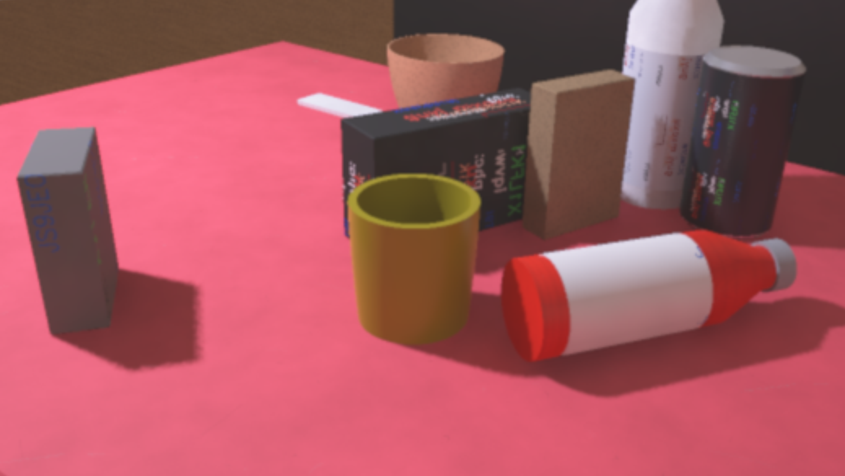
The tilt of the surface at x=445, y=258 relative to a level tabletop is 88 degrees.
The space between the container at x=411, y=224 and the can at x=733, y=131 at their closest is 18.8 centimetres.
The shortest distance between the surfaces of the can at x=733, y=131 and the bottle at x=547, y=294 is 6.6 centimetres.
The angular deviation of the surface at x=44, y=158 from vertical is 90 degrees.
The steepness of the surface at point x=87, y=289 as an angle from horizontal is 90 degrees.
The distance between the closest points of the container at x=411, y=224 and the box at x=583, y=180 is 9.1 centimetres.
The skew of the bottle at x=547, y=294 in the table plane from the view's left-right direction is 18 degrees.
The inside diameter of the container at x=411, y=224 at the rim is 6.1 centimetres.
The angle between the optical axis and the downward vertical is 63 degrees.
